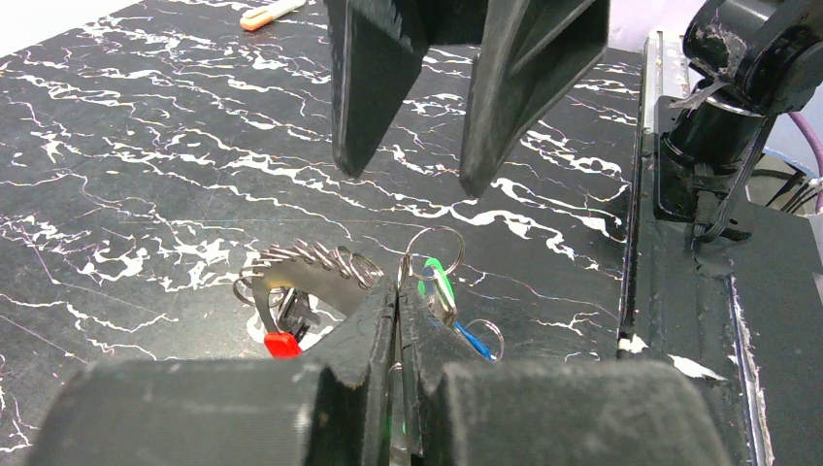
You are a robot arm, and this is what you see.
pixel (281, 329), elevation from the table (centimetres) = 5.4
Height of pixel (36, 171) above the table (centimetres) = 0.0
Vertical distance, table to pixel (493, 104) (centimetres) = 16.9
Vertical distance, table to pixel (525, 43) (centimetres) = 17.8
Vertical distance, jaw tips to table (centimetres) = 10.8
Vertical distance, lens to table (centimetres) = 23.0
